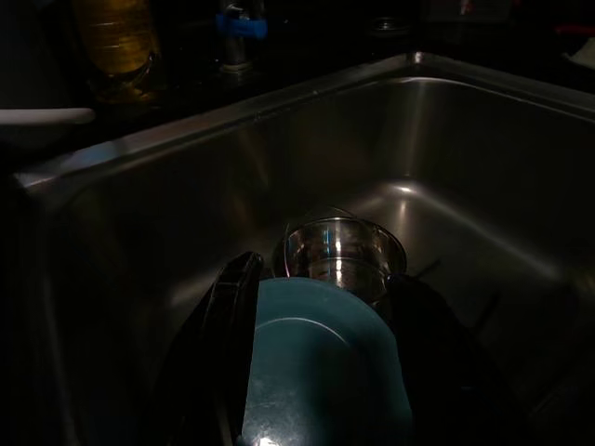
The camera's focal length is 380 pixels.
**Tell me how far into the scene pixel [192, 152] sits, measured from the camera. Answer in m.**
Approx. 0.40 metres

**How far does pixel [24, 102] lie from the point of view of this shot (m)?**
Approx. 0.31 metres

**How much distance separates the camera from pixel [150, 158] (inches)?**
Approx. 15 inches

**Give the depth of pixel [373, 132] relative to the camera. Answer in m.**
Approx. 0.53 metres

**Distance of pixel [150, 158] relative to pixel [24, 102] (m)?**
Approx. 0.11 metres

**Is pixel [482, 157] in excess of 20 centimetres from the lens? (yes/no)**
Yes

